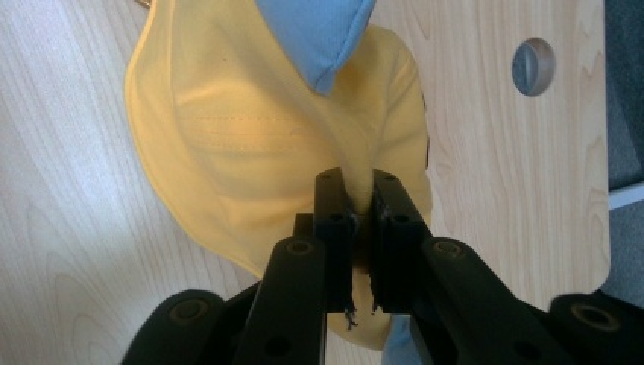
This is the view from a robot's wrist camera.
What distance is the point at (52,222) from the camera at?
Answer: about 0.200 m
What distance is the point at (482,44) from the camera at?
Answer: about 0.271 m
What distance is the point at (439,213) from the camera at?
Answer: about 0.285 m
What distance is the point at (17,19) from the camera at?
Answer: about 0.181 m
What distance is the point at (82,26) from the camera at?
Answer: about 0.189 m
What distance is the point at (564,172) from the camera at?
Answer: about 0.320 m
